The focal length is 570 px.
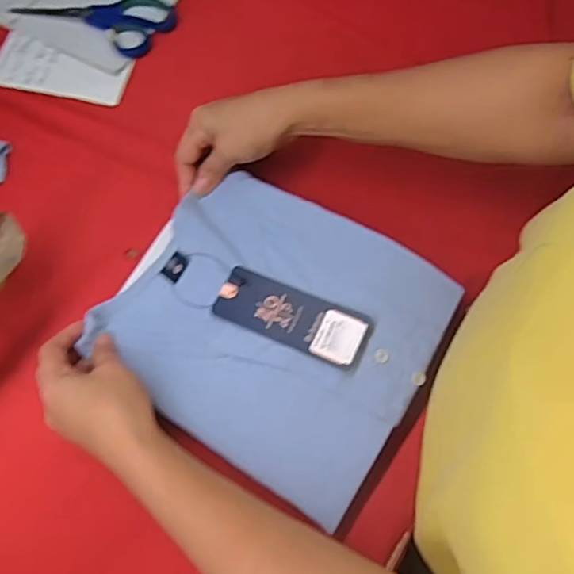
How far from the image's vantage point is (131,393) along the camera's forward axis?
40.2 cm

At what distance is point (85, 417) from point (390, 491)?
0.232 m

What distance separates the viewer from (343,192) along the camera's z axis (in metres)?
0.497

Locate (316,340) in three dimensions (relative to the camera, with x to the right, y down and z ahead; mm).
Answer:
(22, 40, 421)

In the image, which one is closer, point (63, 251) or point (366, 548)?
point (366, 548)

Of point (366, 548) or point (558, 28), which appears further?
point (558, 28)

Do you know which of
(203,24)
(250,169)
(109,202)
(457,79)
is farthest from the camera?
(203,24)

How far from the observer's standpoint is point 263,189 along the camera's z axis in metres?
0.489

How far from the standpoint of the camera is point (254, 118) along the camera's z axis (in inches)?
17.59

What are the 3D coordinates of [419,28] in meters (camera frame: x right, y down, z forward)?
(0.140, -0.273, 0.596)

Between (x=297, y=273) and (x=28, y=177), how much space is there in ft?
0.966

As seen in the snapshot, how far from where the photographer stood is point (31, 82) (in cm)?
58.5

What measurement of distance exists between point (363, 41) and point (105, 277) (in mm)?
364

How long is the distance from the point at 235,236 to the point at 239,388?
0.421ft

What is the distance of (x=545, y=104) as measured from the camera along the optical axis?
383mm

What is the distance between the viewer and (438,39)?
23.80 inches

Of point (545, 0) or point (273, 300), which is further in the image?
point (545, 0)

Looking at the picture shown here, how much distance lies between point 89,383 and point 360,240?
0.228 meters

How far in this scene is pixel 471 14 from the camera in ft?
1.936

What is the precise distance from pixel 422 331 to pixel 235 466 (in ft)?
0.568

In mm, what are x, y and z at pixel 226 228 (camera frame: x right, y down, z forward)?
(-51, -49, 480)

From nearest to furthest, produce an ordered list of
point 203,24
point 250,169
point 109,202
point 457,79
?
point 457,79 < point 250,169 < point 109,202 < point 203,24

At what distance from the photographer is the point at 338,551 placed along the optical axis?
0.343 m
